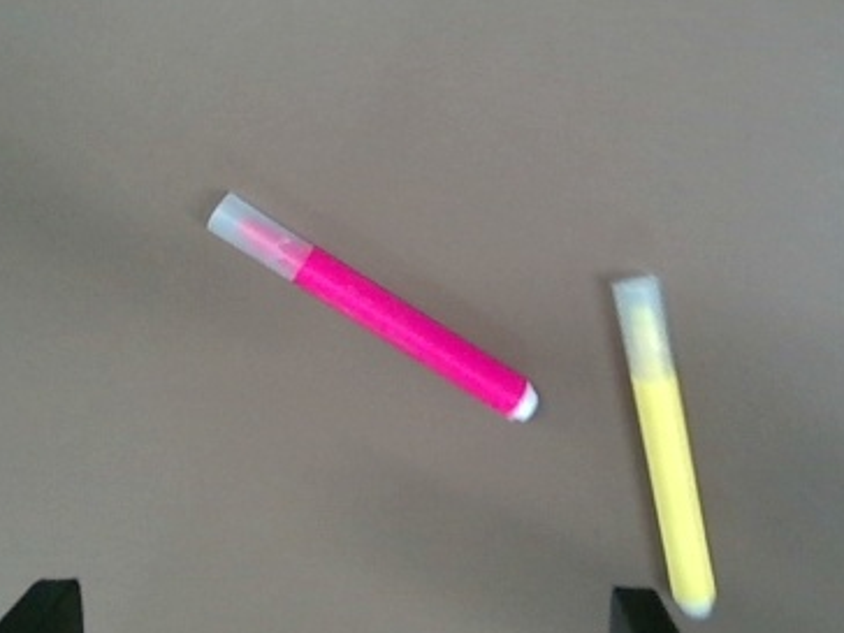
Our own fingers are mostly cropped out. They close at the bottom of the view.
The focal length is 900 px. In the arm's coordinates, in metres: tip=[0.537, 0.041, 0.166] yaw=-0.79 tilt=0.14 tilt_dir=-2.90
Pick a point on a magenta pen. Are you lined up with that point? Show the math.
Magenta pen: pixel (374, 311)
Where the gripper would land: (410, 346)
Error right in the picture ~ -0.013 m
Error up in the picture ~ 0.013 m
Picture right, in the arm's axes = (cos(yaw), sin(yaw)) = (cos(-0.79), sin(-0.79)) = (0.704, -0.710)
Picture up, in the arm's axes = (-sin(yaw), cos(yaw)) = (0.710, 0.704)
Move = error right * picture right + error up * picture up = -0.013 * (0.704, -0.710) + 0.013 * (0.710, 0.704) = (0.000, 0.018) m
New position = tip + move = (0.537, 0.041) + (0.000, 0.018) = (0.537, 0.059) m
Distance to move = sqrt(0.000**2 + 0.018**2) = 0.018 m
Lined up (within 0.02 m)? 0.018 < 0.02, so yes
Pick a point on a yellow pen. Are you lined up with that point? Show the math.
Yellow pen: pixel (666, 448)
Where the gripper would land: (410, 346)
Error right in the picture ~ 0.091 m
Error up in the picture ~ -0.037 m
Picture right, in the arm's axes = (cos(yaw), sin(yaw)) = (cos(-0.79), sin(-0.79)) = (0.704, -0.710)
Picture up, in the arm's axes = (-sin(yaw), cos(yaw)) = (0.710, 0.704)
Move = error right * picture right + error up * picture up = 0.091 * (0.704, -0.710) + (-0.037) * (0.710, 0.704) = (0.038, -0.091) m
New position = tip + move = (0.537, 0.041) + (0.038, -0.091) = (0.575, -0.050) m
Distance to move = sqrt(0.038**2 + (-0.091)**2) = 0.099 m
Lined up (within 0.02 m)? 0.099 >= 0.02, so no
